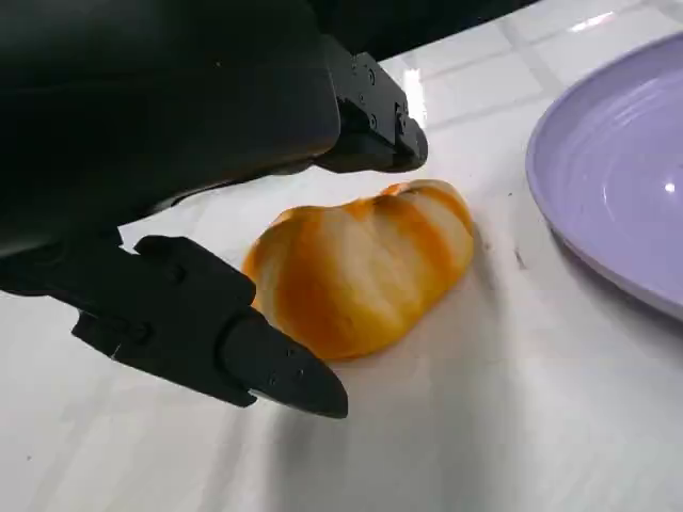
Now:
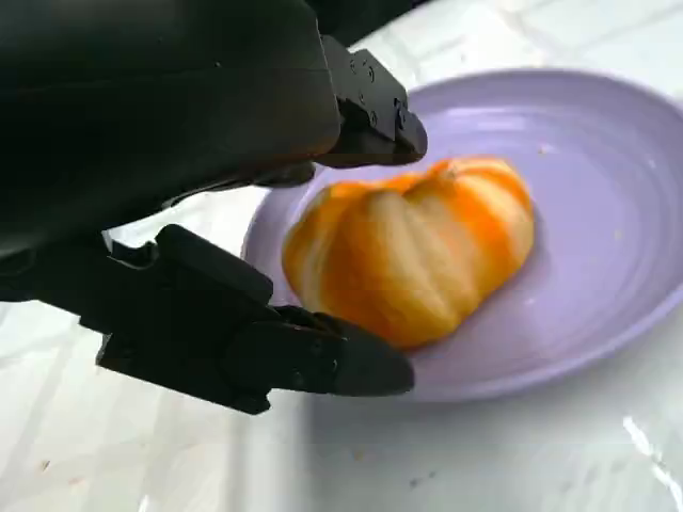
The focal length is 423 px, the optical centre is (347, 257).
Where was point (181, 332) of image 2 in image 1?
on the gripper
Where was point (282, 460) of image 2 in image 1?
[655, 406]
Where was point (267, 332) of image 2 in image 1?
on the gripper
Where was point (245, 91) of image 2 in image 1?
on the gripper
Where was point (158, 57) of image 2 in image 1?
on the gripper
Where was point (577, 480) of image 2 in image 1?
out of view
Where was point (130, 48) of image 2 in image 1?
on the gripper
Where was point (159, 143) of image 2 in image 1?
on the gripper
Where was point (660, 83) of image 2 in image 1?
out of view
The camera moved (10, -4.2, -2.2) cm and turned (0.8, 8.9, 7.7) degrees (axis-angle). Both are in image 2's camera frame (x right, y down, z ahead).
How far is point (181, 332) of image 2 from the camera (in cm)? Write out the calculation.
Match in image 1: it moves with the camera, so can't triangulate
Depth by eye ≈ 8.7 cm
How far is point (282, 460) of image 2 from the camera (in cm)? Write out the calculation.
Match in image 1: (655, 406)
Lens distortion: small
With the camera's turn undone = (655, 406) rotated by (-0.8, -8.9, -7.7) degrees = (580, 364)
Disparity in x = 580 - 282 = 298 px
Pixels from centre = 580 - 347 = 233 px
Depth = (focal length · move right - pixels from centre · move ahead) / disparity = (423 · 10 - 233 · (-2.2)) / 298 = (4230 - (-512.6)) / 298 = 4742.6 / 298 = 15.9 cm
